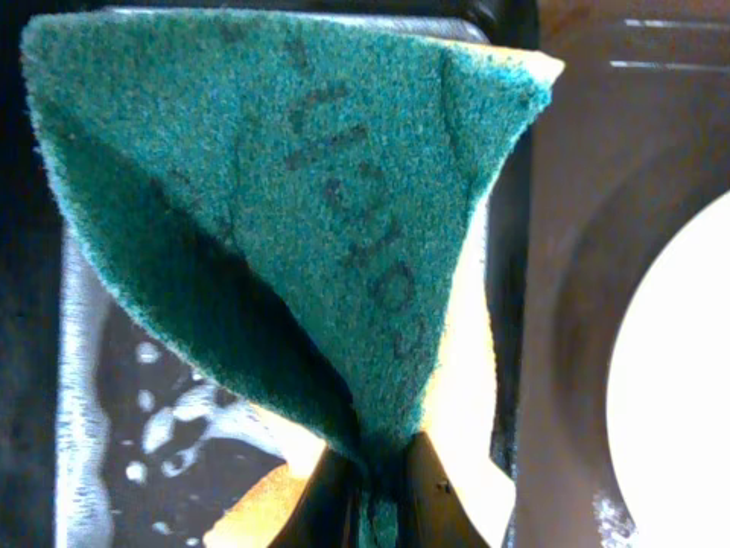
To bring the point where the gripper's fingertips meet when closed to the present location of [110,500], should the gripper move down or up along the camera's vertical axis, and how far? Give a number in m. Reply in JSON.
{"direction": "down", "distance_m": 0.062}

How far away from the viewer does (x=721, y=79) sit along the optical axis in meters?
0.198

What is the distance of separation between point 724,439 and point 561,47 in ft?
0.580

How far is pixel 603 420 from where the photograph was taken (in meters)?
0.202

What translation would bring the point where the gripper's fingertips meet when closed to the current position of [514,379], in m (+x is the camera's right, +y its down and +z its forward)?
(0.058, 0.009, 0.101)

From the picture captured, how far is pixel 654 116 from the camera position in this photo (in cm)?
20.0

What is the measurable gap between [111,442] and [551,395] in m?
0.186

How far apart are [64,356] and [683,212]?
0.873ft

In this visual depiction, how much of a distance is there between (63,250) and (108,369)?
5.3cm

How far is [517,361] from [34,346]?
193 millimetres

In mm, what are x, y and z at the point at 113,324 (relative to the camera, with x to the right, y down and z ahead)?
(-106, 21, 211)

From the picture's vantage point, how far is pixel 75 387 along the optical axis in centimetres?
21.1

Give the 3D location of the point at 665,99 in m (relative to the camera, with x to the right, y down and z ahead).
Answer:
(0.125, -0.073, 0.199)

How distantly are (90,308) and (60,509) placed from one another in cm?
8.6

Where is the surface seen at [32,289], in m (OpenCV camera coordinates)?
(-0.131, 0.006, 0.199)

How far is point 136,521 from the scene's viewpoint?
0.211m

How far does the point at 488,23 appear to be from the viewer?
201mm

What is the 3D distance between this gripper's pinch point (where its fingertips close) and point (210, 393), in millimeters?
133

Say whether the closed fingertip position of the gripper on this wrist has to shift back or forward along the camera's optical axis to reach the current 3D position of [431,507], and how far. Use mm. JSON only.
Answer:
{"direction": "back", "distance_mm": 33}

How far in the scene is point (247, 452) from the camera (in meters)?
0.208

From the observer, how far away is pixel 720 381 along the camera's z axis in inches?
7.82

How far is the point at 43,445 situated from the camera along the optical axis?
0.677 feet
